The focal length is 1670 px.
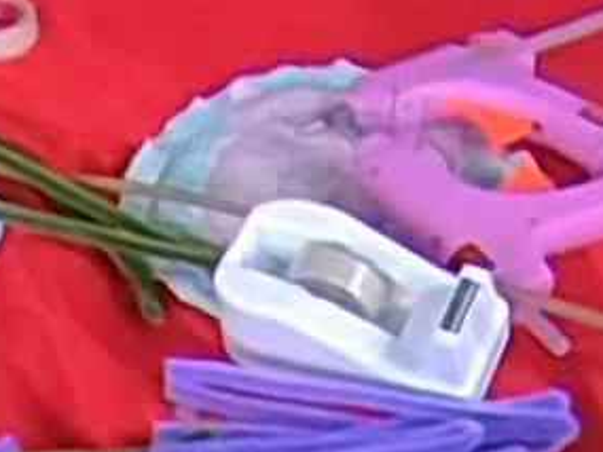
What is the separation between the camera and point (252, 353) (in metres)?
0.618

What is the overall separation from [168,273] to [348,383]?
10.3cm

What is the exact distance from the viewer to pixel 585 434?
0.589 metres

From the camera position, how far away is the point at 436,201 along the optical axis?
662 millimetres

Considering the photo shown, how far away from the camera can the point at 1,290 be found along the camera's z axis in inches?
25.70

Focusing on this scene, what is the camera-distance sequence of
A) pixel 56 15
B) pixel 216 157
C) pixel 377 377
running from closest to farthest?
pixel 377 377, pixel 216 157, pixel 56 15

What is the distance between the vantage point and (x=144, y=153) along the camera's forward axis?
0.721 m

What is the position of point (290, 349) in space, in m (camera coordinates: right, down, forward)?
(-0.003, 0.045, 0.609)

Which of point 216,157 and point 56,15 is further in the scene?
point 56,15

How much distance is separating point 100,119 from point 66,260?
9.1 cm

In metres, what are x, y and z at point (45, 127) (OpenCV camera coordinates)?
(-0.109, -0.042, 0.733)

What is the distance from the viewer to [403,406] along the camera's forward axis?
591 mm

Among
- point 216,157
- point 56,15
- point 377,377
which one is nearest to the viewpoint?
point 377,377

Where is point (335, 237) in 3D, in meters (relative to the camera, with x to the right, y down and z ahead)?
(0.013, 0.004, 0.619)

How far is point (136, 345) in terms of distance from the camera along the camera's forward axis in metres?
0.644

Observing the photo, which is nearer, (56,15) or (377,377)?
(377,377)

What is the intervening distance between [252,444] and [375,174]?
0.479 feet

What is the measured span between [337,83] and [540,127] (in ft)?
0.308

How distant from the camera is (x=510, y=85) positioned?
726 millimetres

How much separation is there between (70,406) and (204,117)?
0.180 meters

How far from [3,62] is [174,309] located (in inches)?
6.84

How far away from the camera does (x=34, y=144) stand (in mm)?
733
